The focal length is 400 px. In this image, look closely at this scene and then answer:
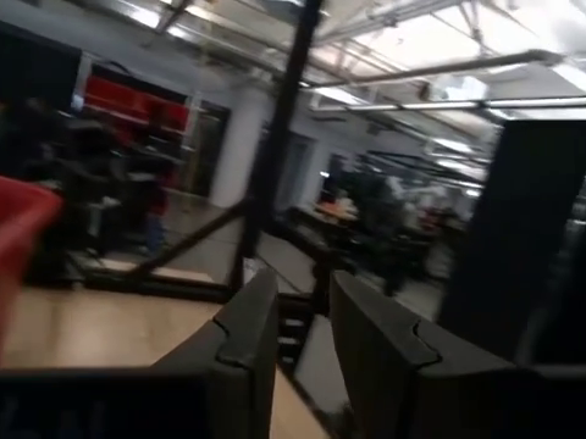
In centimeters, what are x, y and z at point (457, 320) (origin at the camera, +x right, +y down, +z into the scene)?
(93.2, 57.5, 230.3)

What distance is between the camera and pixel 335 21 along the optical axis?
4115 mm

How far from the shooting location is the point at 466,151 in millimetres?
5838

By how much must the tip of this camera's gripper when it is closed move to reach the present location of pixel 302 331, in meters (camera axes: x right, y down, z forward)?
(0.017, 0.245, 0.829)

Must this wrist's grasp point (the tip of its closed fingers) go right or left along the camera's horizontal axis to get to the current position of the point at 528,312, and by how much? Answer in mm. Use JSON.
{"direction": "right", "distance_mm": 1157}

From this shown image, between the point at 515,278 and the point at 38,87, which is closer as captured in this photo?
the point at 515,278

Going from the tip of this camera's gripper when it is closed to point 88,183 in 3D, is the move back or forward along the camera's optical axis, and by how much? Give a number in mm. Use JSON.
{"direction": "forward", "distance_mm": 409}

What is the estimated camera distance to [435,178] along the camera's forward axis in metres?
5.96

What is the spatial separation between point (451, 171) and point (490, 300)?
4094 mm

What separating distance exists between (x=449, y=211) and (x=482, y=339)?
395.2 centimetres

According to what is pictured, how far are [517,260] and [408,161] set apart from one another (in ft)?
13.58

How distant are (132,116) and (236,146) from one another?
1734 mm

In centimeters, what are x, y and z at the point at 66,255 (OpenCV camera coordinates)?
(-41.7, 6.6, 69.9)

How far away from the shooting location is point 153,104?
4.29 meters

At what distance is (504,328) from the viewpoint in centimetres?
209.7

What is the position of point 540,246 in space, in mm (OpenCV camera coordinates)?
(1200, 134, 1988)

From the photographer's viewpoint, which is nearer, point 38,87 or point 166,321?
point 166,321

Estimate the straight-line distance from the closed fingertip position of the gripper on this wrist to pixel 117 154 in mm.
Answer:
552

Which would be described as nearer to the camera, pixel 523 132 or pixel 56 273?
pixel 56 273

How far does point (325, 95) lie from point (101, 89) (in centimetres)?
319.0

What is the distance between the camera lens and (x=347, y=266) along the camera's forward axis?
94.1cm

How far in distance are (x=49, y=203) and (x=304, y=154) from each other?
18.593ft

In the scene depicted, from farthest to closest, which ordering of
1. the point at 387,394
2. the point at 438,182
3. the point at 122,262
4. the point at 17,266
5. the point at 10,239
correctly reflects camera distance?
the point at 438,182 → the point at 122,262 → the point at 17,266 → the point at 10,239 → the point at 387,394

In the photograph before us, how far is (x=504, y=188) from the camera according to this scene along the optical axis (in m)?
2.16

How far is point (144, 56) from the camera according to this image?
4.65 m

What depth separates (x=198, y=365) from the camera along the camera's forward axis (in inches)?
2.26

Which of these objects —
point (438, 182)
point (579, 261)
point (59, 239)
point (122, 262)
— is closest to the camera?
point (59, 239)
